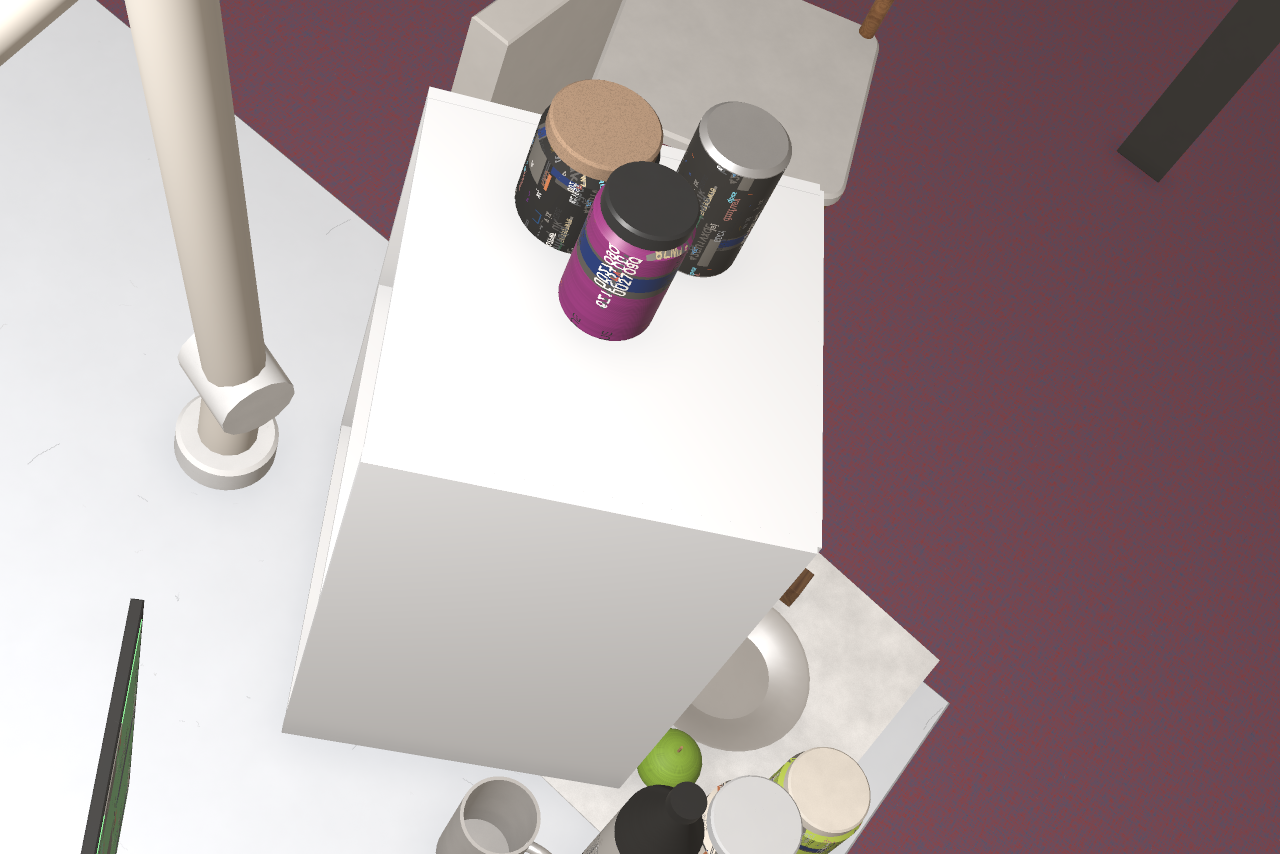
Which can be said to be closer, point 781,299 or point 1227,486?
point 781,299

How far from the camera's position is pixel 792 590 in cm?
161.6

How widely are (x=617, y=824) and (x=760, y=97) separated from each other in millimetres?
1613

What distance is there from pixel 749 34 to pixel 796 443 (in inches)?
68.56

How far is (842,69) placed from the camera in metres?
2.762

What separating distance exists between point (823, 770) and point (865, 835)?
1.184 m

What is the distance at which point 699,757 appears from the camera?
1.477m

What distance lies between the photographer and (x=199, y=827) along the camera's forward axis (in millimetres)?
1369

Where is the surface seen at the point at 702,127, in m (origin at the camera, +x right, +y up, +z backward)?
(0.042, 0.200, -1.094)

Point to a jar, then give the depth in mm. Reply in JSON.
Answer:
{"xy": [629, 250], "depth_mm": 1045}

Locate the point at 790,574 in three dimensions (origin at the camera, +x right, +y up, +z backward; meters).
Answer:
(0.103, -0.101, -1.119)

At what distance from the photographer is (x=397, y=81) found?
307.9cm

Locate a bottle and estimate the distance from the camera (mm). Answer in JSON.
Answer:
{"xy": [656, 823], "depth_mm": 1283}

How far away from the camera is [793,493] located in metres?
1.112

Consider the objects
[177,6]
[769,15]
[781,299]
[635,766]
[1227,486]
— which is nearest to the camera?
[177,6]

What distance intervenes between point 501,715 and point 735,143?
537 millimetres

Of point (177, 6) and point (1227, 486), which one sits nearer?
point (177, 6)

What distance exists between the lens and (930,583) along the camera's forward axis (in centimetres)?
284.4

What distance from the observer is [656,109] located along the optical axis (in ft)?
8.503
